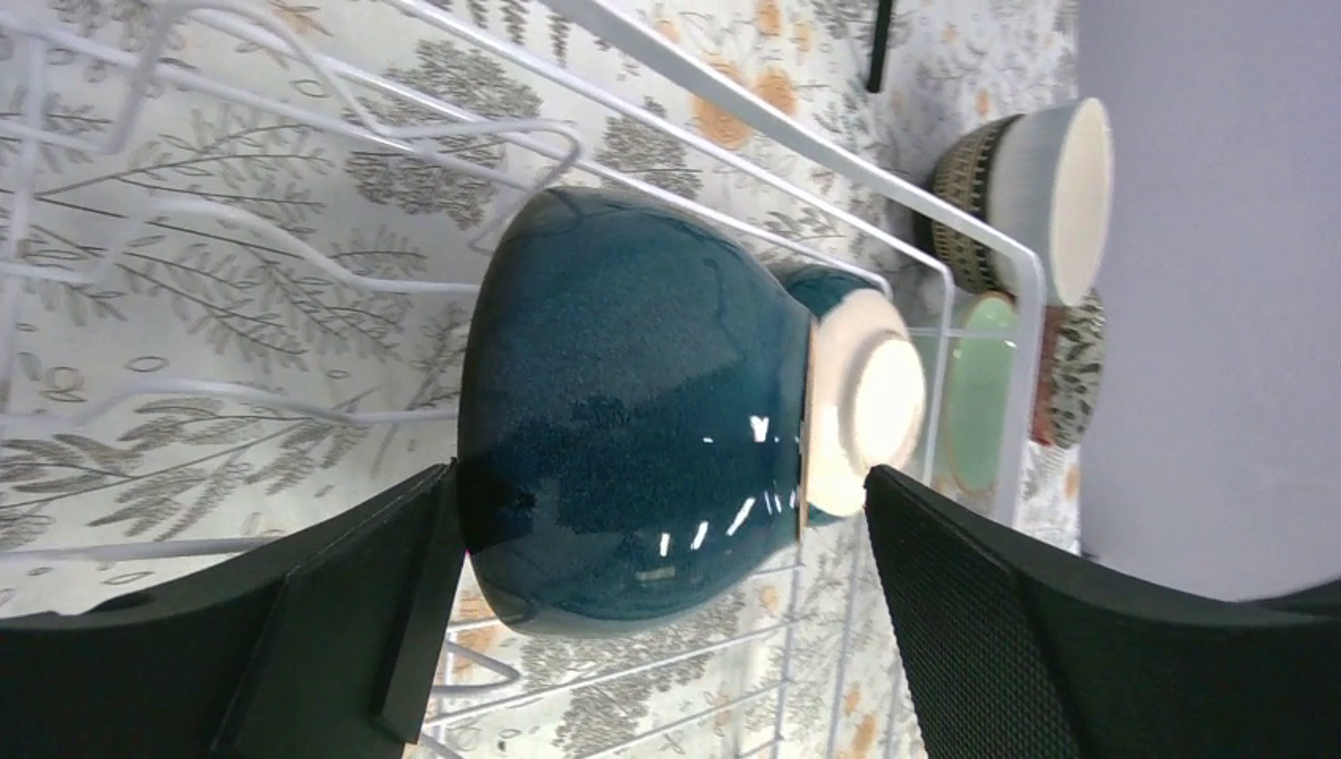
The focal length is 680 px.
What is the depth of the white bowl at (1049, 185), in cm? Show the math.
Real span ≈ 10.6 cm
Edge pixels: (1050, 108), (1050, 302)
Span in the image = 302 − 108 = 194 px
Depth = focal length × real span ÷ span in the image = 680 × 10.6 ÷ 194 = 37.2 cm
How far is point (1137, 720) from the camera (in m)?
0.060
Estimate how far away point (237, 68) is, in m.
0.184
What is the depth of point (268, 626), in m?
0.075
